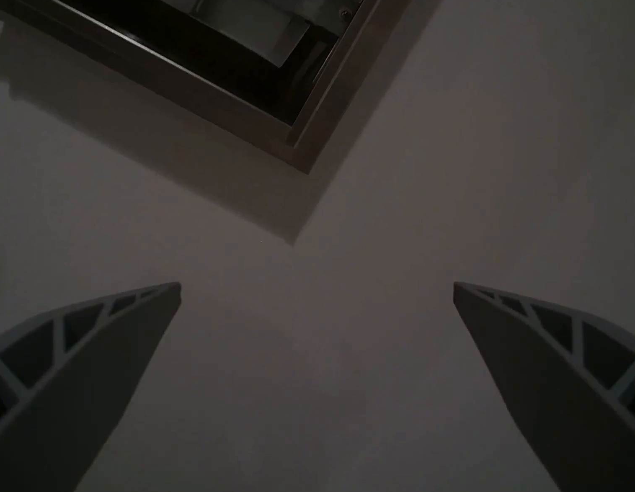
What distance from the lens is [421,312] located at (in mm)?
456

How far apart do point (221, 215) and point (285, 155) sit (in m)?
0.09

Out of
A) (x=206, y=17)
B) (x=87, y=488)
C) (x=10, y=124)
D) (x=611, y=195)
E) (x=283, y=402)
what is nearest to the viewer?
(x=206, y=17)

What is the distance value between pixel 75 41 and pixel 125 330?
0.33 meters

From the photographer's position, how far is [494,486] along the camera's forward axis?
57.9cm

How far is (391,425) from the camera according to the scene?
0.53 m

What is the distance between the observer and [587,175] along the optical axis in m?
0.39

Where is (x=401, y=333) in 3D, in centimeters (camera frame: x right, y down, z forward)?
(9.4, 9.9, 46.7)

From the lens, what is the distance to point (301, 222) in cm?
40.4

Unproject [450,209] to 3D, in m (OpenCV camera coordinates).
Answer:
(0.133, -0.034, 0.404)

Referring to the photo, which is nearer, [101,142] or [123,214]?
[101,142]

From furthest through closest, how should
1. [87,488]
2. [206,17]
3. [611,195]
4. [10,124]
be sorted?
1. [87,488]
2. [611,195]
3. [10,124]
4. [206,17]

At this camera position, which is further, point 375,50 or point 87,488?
point 87,488

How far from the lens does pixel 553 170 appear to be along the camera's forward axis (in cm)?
38.9

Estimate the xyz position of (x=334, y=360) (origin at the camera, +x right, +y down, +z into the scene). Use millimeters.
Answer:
(19, 131, 480)

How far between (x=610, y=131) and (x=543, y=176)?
0.08 metres

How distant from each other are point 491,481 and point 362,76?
0.58 m

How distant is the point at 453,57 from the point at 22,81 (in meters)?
0.40

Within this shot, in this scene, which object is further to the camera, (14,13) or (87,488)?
(87,488)

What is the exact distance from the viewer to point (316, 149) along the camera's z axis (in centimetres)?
36.1

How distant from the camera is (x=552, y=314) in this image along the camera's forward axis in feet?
0.29

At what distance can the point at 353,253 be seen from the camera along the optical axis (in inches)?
16.62

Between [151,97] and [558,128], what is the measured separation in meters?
0.39
